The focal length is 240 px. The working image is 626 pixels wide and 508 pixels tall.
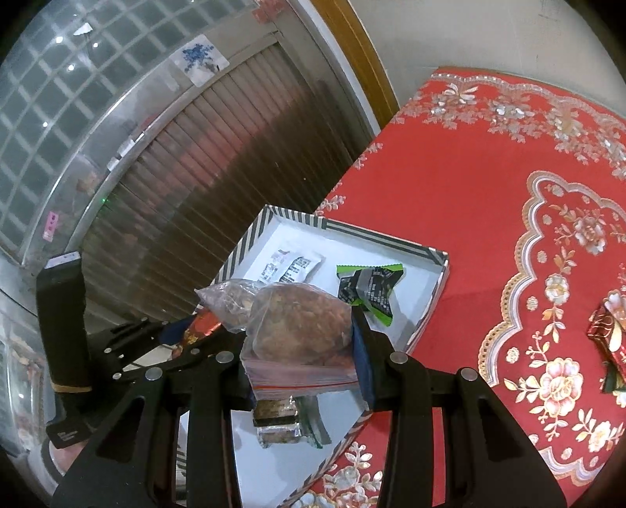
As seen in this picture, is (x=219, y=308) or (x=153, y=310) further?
(x=153, y=310)

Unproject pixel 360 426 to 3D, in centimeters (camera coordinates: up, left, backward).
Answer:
(-11.7, -3.4, -13.3)

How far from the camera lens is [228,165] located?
399 millimetres

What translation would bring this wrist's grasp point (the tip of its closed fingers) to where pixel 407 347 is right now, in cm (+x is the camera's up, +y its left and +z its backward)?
(-2.3, -6.3, -1.1)

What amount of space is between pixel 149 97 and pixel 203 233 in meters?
0.27

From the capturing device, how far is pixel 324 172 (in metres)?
0.55

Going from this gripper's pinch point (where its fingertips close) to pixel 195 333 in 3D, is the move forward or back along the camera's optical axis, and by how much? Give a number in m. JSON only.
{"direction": "forward", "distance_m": 0.045}

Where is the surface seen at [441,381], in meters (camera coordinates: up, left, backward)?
(-0.043, -0.045, -0.066)

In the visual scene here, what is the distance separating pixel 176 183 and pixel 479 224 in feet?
1.40

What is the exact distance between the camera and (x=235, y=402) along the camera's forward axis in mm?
64

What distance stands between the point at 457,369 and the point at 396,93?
2.236 feet

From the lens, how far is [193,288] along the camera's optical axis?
43.2 cm

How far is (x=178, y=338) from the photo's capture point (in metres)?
0.18

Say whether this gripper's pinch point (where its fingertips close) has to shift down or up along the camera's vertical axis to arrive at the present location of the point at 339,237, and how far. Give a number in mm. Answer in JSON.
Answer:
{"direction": "up", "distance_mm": 55}

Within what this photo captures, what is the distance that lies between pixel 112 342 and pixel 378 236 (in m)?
0.25

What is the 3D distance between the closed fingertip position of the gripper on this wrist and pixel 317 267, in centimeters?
12.5

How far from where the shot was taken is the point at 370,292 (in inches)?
6.67

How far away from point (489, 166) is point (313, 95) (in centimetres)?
40.5

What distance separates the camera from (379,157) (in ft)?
0.97

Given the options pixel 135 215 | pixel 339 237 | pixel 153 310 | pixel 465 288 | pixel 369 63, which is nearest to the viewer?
pixel 465 288

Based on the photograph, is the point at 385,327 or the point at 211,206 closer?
the point at 385,327

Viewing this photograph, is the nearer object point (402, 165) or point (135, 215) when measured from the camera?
point (402, 165)

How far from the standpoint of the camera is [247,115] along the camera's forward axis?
0.38 m

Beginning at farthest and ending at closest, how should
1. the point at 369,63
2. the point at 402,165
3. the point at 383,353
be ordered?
the point at 369,63 > the point at 402,165 > the point at 383,353

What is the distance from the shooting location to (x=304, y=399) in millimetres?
176

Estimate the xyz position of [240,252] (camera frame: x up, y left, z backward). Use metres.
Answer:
(0.004, 0.086, -0.289)

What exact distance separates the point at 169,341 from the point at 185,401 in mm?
137
